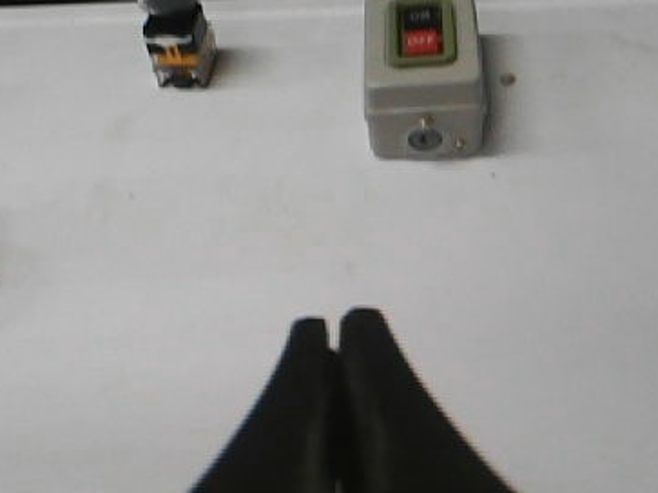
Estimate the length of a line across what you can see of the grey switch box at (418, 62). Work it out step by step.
True span: about 5.7 cm
Endpoints: (365, 62), (481, 62)
Span in pixels = 481 - 365 = 116 px
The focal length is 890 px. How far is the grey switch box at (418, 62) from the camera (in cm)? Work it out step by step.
Distance from the camera = focal length * true span / span in pixels = 890 * 5.7 / 116 = 43.7 cm
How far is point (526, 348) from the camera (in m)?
0.371
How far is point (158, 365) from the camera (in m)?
0.381
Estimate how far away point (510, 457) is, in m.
0.336
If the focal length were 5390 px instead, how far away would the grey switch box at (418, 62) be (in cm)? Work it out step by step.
Distance from the camera = focal length * true span / span in pixels = 5390 * 5.7 / 116 = 264.9 cm
